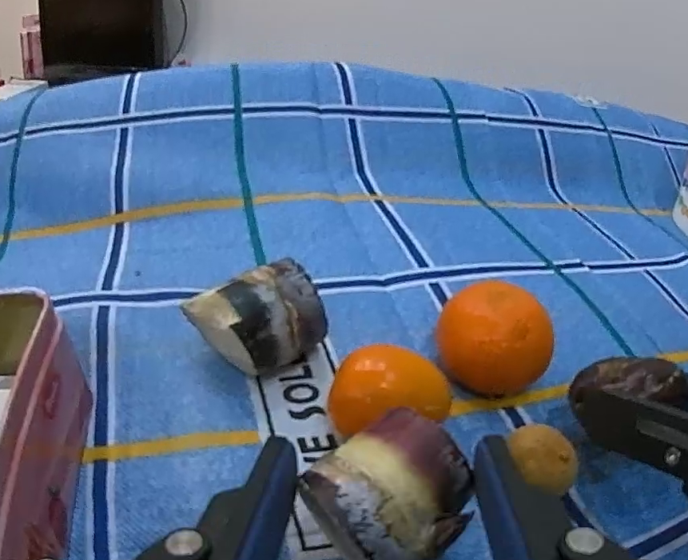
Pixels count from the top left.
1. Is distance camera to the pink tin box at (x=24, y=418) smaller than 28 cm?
yes
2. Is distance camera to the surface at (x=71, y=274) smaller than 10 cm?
no
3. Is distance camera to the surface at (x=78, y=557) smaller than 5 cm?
no
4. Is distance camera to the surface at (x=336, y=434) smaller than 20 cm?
yes
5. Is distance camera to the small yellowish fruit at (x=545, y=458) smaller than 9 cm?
no
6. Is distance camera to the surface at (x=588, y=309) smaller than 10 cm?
no
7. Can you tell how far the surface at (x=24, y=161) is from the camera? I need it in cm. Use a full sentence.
From where the picture was taken, the surface at (x=24, y=161) is about 26.8 cm away.
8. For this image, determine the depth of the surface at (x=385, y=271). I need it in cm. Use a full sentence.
The camera depth at the surface at (x=385, y=271) is 24.3 cm.
